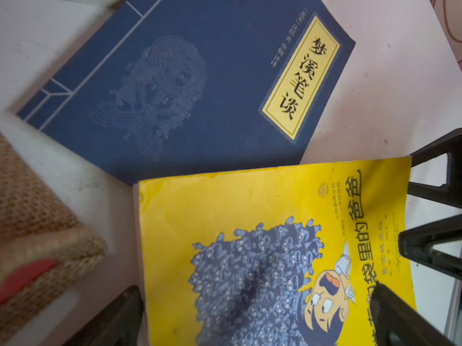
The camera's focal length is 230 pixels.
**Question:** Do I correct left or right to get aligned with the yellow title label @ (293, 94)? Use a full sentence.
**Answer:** The lateral correction needed for the yellow title label @ (293, 94) is to the right.

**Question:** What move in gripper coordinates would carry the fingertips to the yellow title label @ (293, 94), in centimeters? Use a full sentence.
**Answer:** It's 2.8 cm right, 5.8 cm up and 10.6 cm forward in the gripper's frame.

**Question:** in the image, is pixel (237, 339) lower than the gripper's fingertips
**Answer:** Yes.

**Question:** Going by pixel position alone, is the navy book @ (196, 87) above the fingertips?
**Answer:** Yes.

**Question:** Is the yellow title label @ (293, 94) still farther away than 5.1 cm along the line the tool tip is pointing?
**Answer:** yes

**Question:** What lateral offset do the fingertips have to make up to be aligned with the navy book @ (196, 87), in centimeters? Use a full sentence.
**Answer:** Taken left-right from the claw, the navy book @ (196, 87) is located 3.2 cm left.

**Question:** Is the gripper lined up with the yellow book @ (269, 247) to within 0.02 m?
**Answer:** yes

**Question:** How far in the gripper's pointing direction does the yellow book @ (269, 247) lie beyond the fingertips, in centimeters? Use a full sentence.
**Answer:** To be level with the yellow book @ (269, 247), the gripper must still advance 2.8 cm.

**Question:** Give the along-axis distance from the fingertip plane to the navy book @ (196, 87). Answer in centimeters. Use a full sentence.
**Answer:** The approach-axis offset between the TCP and the navy book @ (196, 87) is 7.1 cm.

